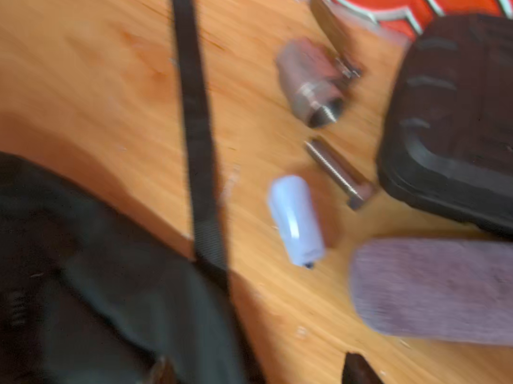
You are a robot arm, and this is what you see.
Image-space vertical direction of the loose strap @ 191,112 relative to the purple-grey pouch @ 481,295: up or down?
up
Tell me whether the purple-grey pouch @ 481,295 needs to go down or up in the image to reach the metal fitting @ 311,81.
up
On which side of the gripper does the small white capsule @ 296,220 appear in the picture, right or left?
right
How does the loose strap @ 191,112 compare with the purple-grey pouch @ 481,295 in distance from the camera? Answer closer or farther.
farther
